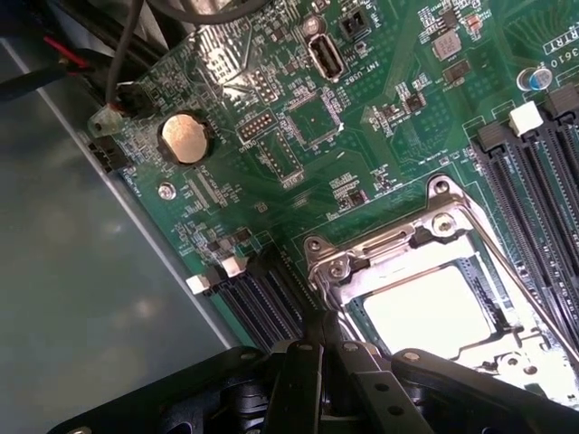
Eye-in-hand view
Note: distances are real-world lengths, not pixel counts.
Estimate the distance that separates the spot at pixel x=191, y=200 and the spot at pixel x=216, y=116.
0.040 metres

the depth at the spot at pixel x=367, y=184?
0.139 metres

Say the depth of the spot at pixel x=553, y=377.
0.153 metres

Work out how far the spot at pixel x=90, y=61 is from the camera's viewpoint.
0.131 metres

